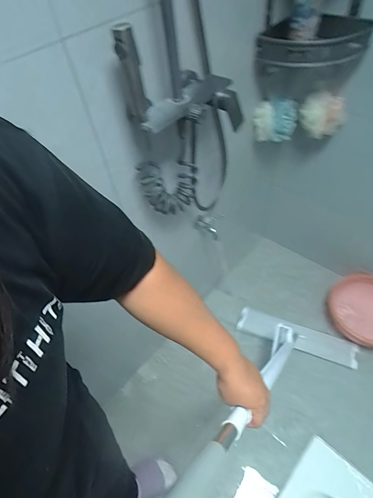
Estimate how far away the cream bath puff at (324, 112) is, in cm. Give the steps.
Edge pixels: (321, 91), (321, 139)
Physical span: about 16.3 cm
Span in the image = 139 - 91 = 48 px
Focal length: about 310 px
Distance from the camera = focal length * physical span / span in the image = 310 * 16.3 / 48 = 105.3 cm
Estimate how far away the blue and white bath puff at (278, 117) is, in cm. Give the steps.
Edge pixels: (252, 119), (297, 119)
Physical span: about 16.1 cm
Span in the image = 297 - 252 = 45 px
Distance from the camera = focal length * physical span / span in the image = 310 * 16.1 / 45 = 110.9 cm
